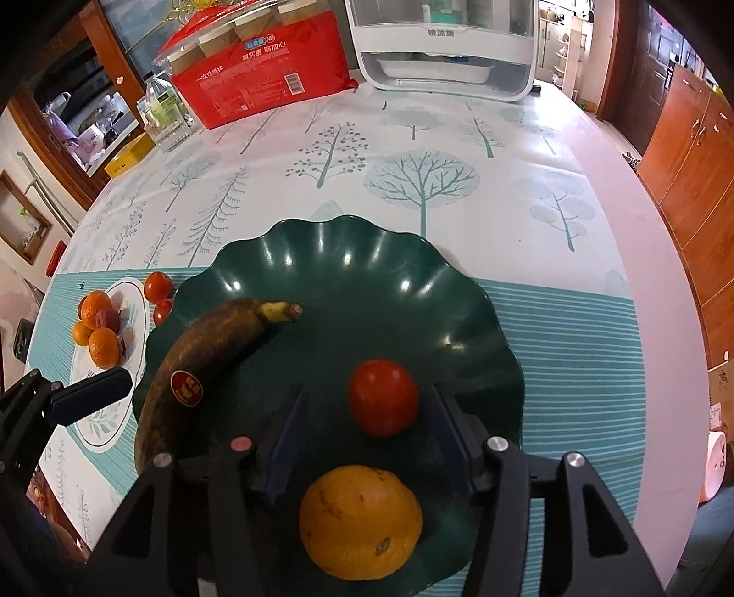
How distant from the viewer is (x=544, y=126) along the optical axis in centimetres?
24.1

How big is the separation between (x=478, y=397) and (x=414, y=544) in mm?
74

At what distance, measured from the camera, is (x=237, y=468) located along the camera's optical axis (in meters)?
0.06

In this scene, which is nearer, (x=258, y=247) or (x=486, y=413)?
(x=486, y=413)

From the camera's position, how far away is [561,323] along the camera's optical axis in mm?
148

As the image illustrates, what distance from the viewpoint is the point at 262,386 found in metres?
0.15

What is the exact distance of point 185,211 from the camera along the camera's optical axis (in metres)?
0.27

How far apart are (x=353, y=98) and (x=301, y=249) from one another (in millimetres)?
310

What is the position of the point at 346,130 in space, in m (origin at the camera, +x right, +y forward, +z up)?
(-0.025, 0.274, 0.214)

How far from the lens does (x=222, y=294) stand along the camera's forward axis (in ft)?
0.59

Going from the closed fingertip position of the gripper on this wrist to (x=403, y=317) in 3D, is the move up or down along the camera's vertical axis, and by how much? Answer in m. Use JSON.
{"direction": "up", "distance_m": 0.036}

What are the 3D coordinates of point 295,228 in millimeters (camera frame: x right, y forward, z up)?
(-49, 178, 58)

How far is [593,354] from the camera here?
0.14 meters

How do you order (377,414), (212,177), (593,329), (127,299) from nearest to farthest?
(377,414), (593,329), (127,299), (212,177)

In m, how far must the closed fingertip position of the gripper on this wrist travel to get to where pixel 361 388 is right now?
0.008

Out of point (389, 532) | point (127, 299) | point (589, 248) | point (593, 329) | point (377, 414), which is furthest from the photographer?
point (127, 299)

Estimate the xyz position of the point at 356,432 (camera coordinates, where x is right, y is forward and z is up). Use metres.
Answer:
(-0.006, 0.135, -0.060)

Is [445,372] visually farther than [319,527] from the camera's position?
Yes

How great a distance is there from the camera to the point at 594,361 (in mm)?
134

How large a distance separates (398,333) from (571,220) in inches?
7.03

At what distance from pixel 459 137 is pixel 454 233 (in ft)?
0.47

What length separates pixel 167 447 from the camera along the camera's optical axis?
12.0cm

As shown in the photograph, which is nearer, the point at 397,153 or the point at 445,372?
the point at 445,372

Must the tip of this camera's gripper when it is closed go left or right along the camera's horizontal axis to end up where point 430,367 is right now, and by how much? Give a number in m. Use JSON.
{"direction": "right", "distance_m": 0.031}

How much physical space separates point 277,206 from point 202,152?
267mm

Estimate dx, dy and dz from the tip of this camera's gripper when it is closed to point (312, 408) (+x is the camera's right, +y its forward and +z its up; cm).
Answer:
(-3.1, 1.5, -1.3)

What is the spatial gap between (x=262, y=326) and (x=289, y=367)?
0.095ft
